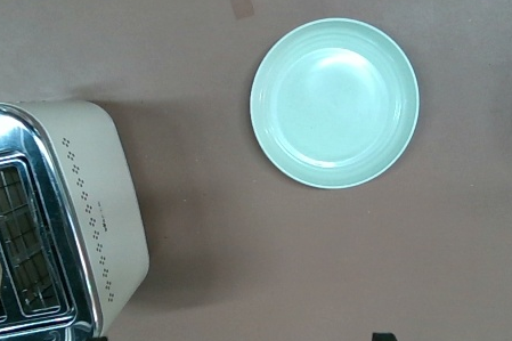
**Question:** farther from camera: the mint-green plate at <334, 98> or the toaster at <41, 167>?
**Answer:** The farther one is the mint-green plate.

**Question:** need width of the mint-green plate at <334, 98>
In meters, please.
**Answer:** Looks like 0.198 m.

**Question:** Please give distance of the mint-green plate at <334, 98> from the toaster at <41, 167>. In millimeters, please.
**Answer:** Around 328 mm.

